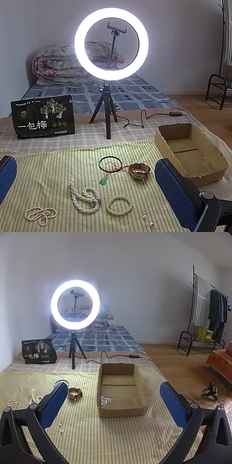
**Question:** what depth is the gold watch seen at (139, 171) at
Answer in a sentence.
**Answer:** Along the camera's viewing axis, the gold watch seen at (139, 171) is 48 cm out.

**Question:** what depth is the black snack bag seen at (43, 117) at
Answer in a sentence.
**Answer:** Along the camera's viewing axis, the black snack bag seen at (43, 117) is 57 cm out.

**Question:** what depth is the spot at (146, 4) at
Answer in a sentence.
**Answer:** Along the camera's viewing axis, the spot at (146, 4) is 157 cm out.

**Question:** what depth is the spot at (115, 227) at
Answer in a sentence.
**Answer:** Along the camera's viewing axis, the spot at (115, 227) is 31 cm out.

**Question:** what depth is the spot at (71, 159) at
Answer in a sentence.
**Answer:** Along the camera's viewing axis, the spot at (71, 159) is 50 cm out.

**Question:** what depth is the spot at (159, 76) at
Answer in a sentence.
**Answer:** Along the camera's viewing axis, the spot at (159, 76) is 201 cm out.

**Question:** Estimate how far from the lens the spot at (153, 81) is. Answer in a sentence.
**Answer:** The spot at (153, 81) is at a depth of 203 cm.

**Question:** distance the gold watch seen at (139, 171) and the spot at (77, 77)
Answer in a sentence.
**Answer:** The direct distance between the gold watch seen at (139, 171) and the spot at (77, 77) works out to 101 cm.

